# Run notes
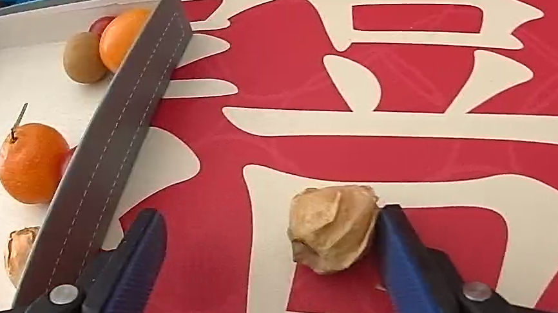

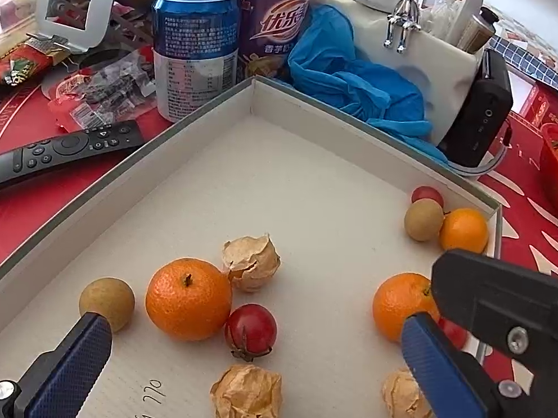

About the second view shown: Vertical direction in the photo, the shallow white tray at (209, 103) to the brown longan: down.
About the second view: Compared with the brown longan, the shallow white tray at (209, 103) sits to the right in the photo.
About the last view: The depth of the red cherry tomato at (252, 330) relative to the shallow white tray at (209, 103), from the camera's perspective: closer.
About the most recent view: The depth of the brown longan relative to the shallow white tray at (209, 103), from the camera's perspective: closer.
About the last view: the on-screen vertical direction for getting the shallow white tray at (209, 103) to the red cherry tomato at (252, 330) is down
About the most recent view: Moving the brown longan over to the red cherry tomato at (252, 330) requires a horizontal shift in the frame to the right.
